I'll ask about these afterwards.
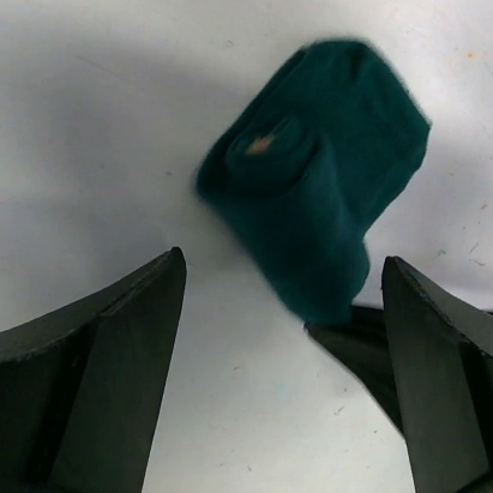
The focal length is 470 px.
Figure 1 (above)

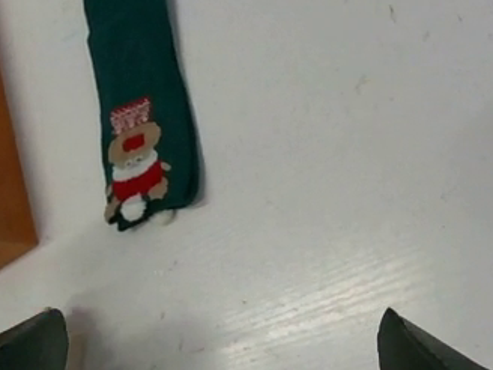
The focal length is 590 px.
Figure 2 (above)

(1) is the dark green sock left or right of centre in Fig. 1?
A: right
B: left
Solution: A
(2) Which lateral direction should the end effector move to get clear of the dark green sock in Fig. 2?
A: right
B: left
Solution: A
